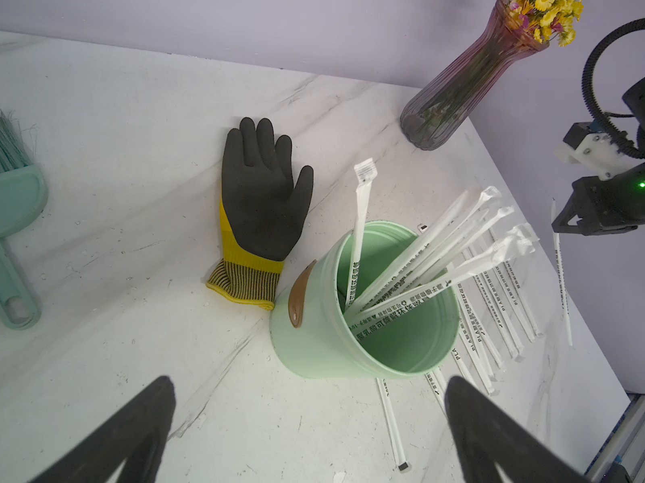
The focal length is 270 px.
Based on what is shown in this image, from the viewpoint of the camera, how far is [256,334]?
289 mm

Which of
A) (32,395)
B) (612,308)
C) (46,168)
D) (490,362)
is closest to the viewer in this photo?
(32,395)

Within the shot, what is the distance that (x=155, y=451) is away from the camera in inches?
3.23

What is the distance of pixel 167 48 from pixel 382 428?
0.557 meters

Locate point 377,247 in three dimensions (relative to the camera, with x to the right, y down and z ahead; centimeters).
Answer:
(4.8, 0.5, 24.2)

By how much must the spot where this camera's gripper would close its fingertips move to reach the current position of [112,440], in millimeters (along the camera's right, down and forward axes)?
(-48, -3, -31)

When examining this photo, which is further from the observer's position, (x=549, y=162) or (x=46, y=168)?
(x=549, y=162)

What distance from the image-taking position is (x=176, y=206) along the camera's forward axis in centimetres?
30.1

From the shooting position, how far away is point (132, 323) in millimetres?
245

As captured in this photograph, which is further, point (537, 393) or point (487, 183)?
point (487, 183)

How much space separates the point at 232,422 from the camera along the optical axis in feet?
0.825

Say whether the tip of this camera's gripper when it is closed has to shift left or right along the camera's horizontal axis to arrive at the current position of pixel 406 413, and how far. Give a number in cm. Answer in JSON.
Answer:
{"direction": "right", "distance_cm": 10.3}

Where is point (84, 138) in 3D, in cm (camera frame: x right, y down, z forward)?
(-25.9, -10.5, 28.4)

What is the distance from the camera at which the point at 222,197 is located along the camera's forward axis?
1.019 ft

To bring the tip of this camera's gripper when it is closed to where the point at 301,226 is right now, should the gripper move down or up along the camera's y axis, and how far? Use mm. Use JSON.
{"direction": "up", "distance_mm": 67}

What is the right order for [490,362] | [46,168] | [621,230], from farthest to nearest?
1. [490,362]
2. [621,230]
3. [46,168]

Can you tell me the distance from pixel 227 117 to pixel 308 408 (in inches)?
14.15

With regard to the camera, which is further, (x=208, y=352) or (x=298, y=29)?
(x=298, y=29)

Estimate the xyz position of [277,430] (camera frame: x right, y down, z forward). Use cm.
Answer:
(-4.4, 17.2, 26.5)

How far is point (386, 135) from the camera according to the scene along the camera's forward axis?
1.700 ft

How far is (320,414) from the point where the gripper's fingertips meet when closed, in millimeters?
226

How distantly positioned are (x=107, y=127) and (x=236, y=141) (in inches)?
5.59

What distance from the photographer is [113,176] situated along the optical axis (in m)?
0.283

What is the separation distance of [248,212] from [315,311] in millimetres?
164

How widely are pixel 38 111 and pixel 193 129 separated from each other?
15.1cm

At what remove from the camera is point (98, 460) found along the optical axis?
0.198ft

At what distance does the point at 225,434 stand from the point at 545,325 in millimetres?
557
